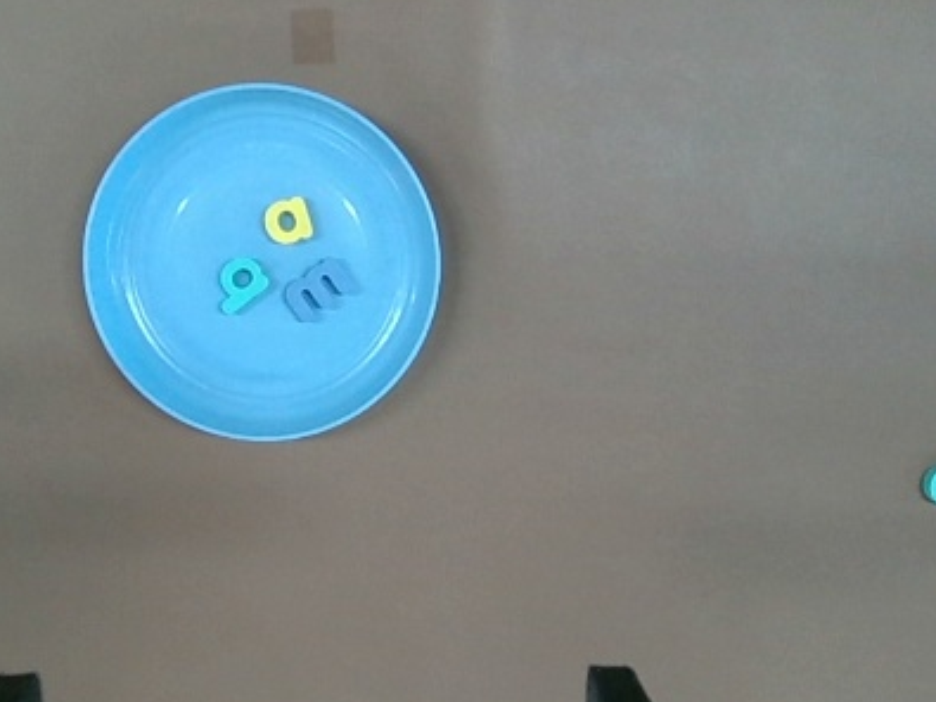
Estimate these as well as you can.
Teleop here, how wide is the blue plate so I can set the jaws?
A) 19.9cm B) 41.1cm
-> A) 19.9cm
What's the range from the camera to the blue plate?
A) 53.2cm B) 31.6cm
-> A) 53.2cm
